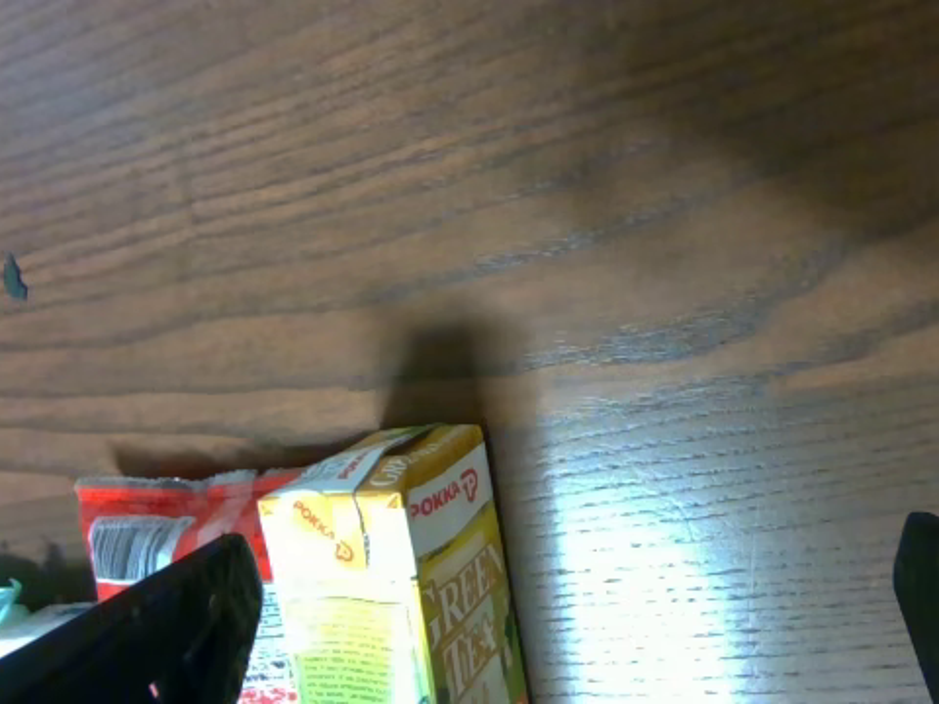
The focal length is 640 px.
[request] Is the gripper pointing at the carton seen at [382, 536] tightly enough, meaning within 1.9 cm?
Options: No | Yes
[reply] No
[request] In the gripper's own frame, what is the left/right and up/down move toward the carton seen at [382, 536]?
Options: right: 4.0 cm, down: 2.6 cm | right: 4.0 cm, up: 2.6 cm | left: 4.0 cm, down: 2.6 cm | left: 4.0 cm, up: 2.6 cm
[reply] left: 4.0 cm, down: 2.6 cm
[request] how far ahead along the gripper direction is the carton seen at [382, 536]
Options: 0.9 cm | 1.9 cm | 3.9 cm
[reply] 3.9 cm
